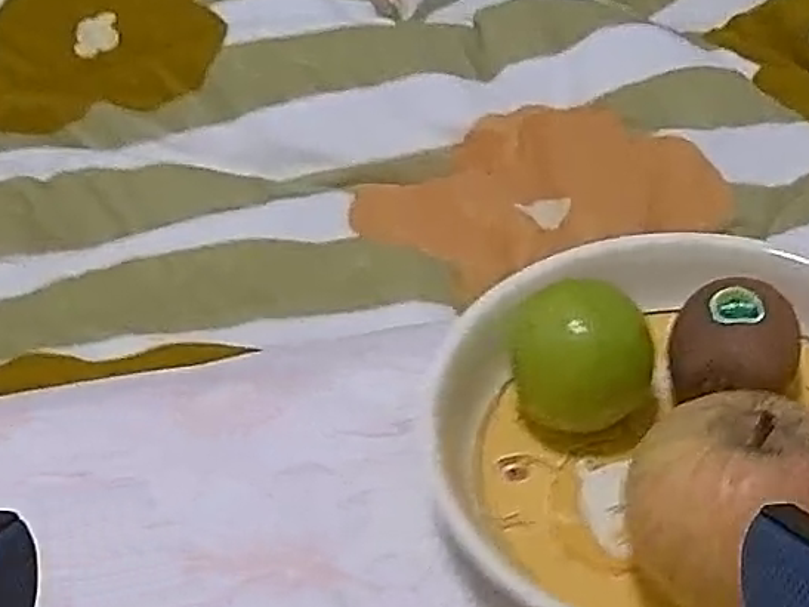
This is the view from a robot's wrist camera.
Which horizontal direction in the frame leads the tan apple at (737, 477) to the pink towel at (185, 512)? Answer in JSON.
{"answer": "left"}
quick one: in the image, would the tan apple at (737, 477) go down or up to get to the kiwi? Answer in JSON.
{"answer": "up"}
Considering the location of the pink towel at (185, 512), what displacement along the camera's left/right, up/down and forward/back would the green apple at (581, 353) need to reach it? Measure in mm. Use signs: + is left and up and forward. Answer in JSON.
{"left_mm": 138, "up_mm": -58, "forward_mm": 13}
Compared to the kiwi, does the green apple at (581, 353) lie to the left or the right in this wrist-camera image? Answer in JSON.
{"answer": "left"}
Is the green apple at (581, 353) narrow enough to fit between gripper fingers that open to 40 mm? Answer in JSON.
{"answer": false}
